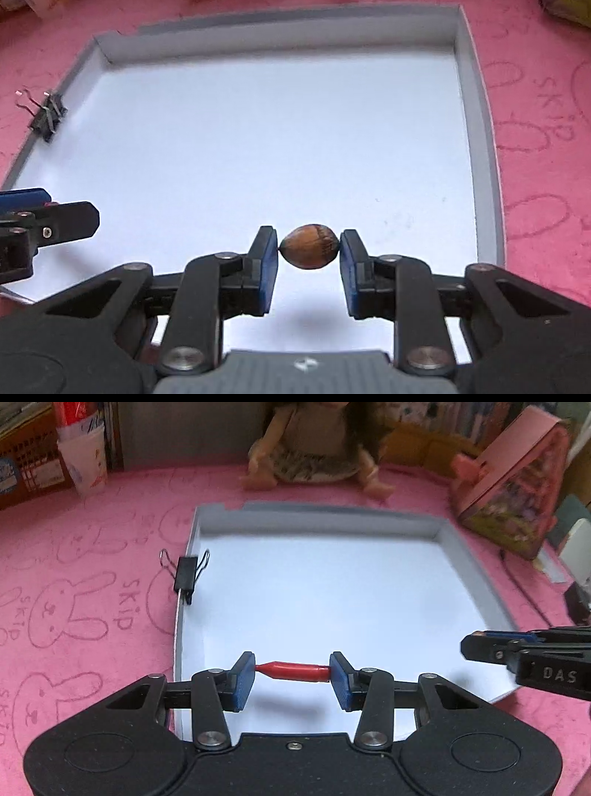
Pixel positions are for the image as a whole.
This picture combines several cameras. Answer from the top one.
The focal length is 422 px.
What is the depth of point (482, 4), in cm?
31.4
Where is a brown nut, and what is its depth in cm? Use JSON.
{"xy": [311, 247], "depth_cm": 14.3}
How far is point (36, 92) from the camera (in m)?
0.361
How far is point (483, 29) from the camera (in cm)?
29.3
